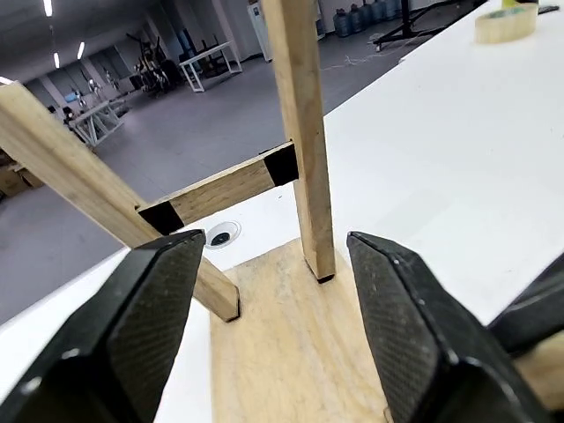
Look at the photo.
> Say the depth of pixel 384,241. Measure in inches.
Roughly 3.3 inches from the viewpoint.
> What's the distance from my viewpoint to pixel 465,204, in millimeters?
287 millimeters.
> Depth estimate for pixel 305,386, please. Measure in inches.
The camera is 7.2 inches from pixel 305,386.
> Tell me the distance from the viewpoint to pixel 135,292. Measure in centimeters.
Looks like 6.1 centimeters.
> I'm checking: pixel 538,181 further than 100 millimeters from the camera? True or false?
True
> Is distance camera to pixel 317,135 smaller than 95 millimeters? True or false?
False
